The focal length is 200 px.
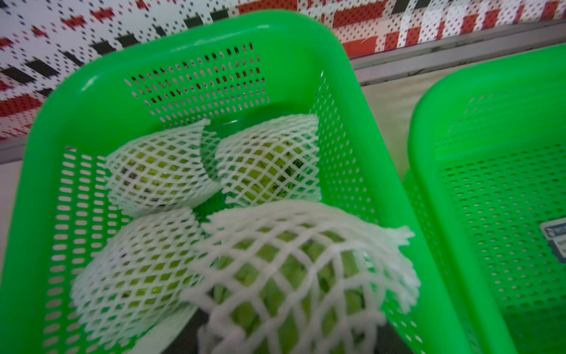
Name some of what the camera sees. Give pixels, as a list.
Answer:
- foam nets (153,171)
- green basket (185,36)

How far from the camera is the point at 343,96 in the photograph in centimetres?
15.0

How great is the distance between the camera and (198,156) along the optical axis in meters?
0.179

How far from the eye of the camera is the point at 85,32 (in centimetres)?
21.1

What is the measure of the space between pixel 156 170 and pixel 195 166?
32 mm

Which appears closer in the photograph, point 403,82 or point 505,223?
point 505,223

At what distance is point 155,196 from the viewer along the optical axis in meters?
0.170

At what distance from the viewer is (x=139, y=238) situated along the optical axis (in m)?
0.150

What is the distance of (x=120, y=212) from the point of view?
0.653 feet

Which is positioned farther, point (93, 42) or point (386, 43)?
point (386, 43)

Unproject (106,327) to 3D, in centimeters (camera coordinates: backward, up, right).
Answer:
(-13.8, -9.9, -12.5)

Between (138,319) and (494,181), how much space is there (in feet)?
1.127

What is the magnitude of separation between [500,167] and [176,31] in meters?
0.386

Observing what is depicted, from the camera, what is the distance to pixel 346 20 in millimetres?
258

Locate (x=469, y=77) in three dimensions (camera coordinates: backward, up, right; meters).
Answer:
(-0.143, 0.066, 0.132)

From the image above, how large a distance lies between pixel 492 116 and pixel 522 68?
1.80 inches

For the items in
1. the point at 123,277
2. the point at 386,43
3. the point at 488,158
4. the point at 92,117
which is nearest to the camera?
the point at 123,277

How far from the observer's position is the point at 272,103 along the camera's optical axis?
24.4cm
